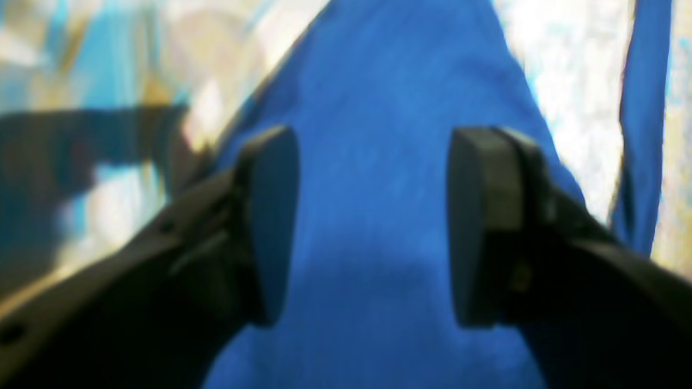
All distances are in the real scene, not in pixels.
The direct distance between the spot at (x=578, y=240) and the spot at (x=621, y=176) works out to 46.6 cm.
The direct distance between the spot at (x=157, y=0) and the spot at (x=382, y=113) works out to 11.6 cm.
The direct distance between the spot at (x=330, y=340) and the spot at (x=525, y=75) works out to 22.6 cm.
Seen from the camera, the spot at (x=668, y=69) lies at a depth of 50.8 cm.
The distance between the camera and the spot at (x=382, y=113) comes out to 24.2 cm.
